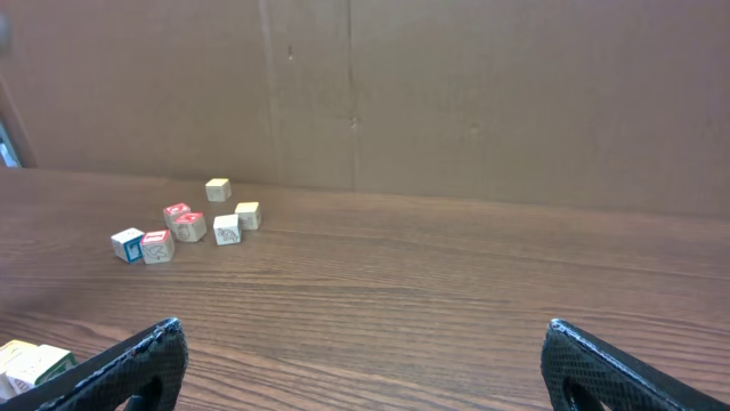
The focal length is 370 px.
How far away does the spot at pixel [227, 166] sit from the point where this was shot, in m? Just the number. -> 0.707
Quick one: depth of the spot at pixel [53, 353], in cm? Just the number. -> 29.4
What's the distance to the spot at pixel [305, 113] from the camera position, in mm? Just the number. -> 619
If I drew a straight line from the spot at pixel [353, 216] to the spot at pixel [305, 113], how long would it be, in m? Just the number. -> 0.196
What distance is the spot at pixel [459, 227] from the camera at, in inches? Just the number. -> 20.7
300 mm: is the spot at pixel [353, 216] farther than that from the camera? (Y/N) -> Y
